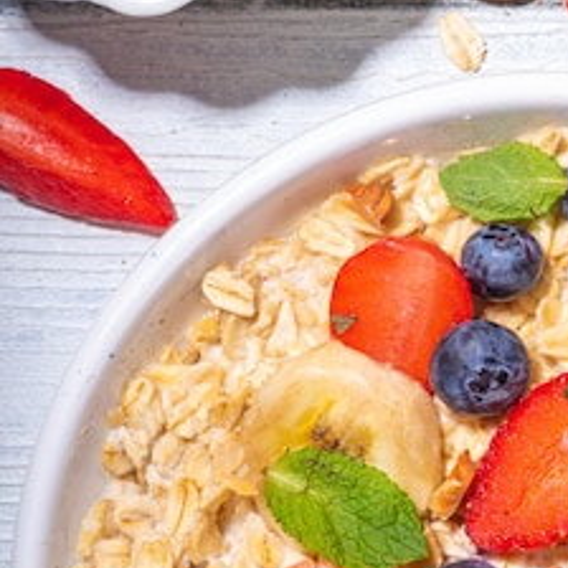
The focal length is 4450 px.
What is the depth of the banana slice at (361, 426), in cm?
77.7
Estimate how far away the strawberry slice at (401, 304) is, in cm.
78.4
